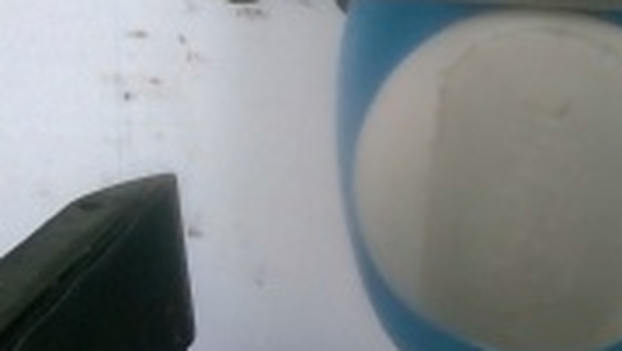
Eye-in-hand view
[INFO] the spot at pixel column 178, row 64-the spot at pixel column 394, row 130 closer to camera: the spot at pixel column 394, row 130
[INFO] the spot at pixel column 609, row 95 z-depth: 9.8 centimetres
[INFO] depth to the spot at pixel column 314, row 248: 39.3 centimetres
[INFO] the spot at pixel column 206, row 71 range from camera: 38.5 centimetres
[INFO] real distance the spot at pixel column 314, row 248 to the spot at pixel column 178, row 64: 11.4 centimetres
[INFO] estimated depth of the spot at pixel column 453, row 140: 11.0 centimetres
